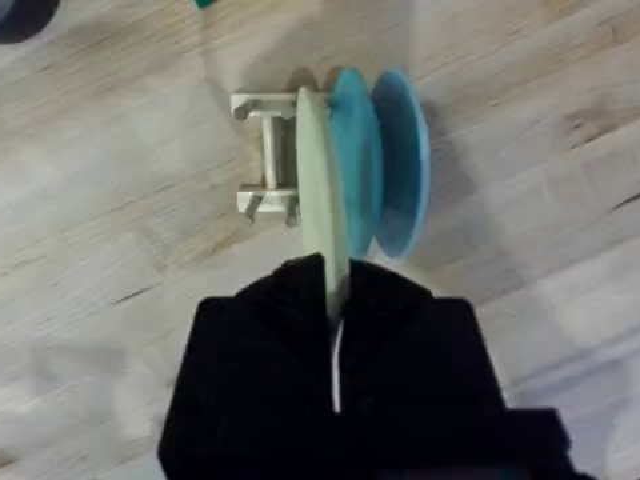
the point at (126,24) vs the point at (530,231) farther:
point at (530,231)
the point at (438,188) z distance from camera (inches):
14.5
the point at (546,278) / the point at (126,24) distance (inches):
14.4
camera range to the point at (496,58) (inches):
13.3
